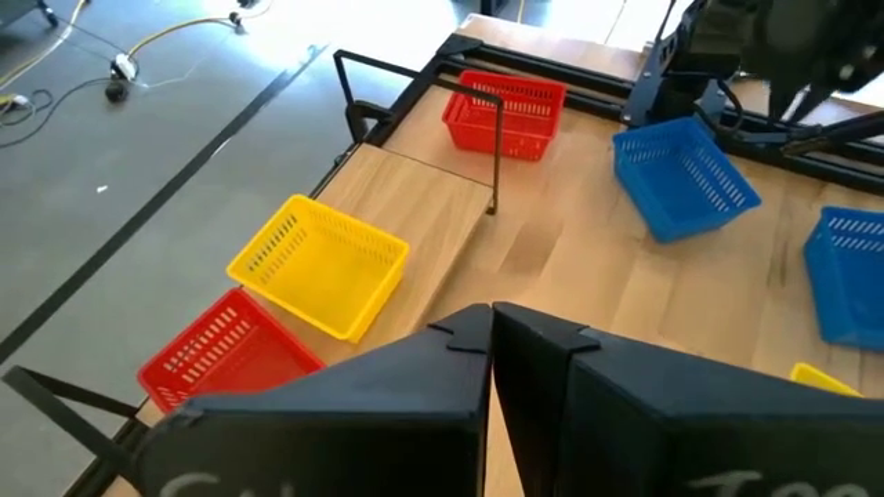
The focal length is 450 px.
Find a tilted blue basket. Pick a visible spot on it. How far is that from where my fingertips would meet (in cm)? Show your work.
Where the fingertips would meet: pixel (486, 330), depth ~ 11.0 cm
Tilted blue basket: pixel (685, 174), depth ~ 59.9 cm
Ahead = object depth - fingertip depth = 59.9 - 11.0 = 48.9 cm
Right of the fingertips ~ 31.4 cm
Down from the fingertips ~ -12.4 cm
Total distance = sqrt(ahead**2 + right**2 + down**2) = sqrt(48.9**2 + 31.4**2 + (-12.4)**2) = 59.4 cm
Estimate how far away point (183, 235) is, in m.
1.71
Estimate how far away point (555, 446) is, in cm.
6.1
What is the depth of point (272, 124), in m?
2.03
